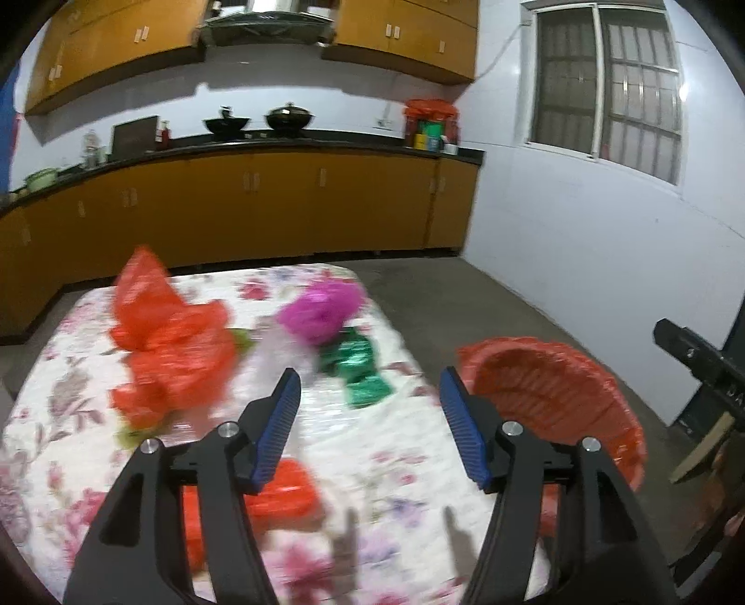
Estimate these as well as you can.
depth from camera for the floral cloth at column 363, row 447
A: 1.61 meters
B: 0.22 meters
C: 0.43 meters
D: 0.83 meters
Answer: B: 0.22 meters
If you measured straight from the floral cloth at column 363, row 447 to the green foil wrapper at column 361, row 373 with a ruler, what would you get?
A: 0.05 meters
B: 0.16 meters
C: 0.11 meters
D: 0.08 meters
Answer: D: 0.08 meters
Quick one: depth of the green foil wrapper at column 361, row 373?
A: 0.40 meters
B: 0.19 meters
C: 0.27 meters
D: 0.13 meters
Answer: C: 0.27 meters
Measure the magenta foil wad at column 321, row 310 for me, longest side.
A: 0.08 meters
B: 0.15 meters
Answer: A: 0.08 meters
For the crumpled red plastic bag at column 172, row 345 and the black counter at column 280, row 144, which is farther from the camera?
A: the crumpled red plastic bag
B: the black counter
Answer: B: the black counter
